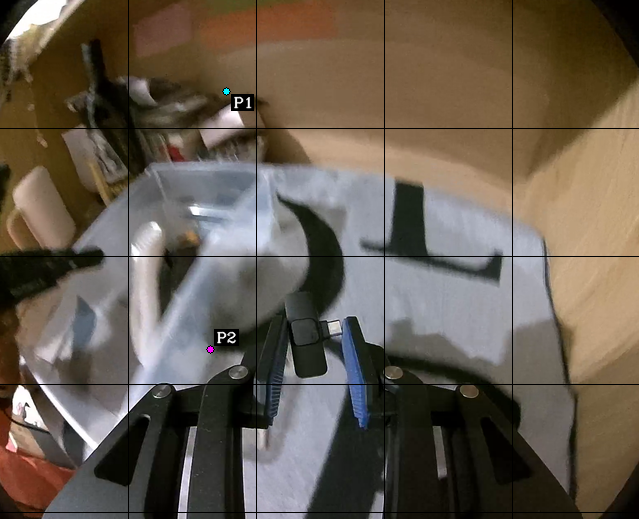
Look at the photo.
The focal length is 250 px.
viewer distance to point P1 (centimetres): 32.9
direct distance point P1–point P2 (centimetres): 38.5
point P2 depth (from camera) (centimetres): 17.9
